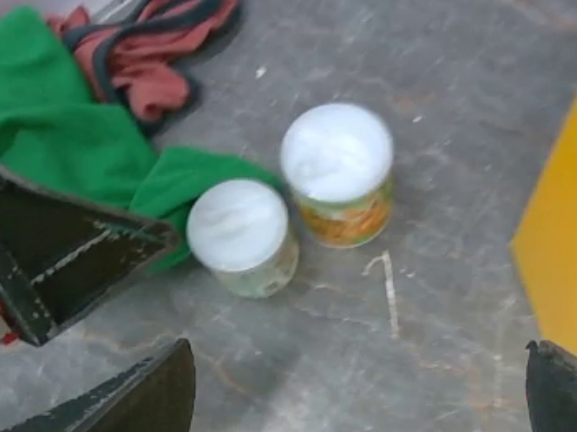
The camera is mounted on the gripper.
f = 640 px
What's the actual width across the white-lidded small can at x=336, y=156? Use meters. 0.070 meters
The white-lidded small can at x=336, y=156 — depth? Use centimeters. 43.1 centimeters
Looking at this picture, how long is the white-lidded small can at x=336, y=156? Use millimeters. 104 millimeters
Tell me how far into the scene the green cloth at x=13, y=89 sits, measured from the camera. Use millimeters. 488 millimeters
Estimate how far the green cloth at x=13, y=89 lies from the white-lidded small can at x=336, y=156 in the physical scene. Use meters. 0.265 meters
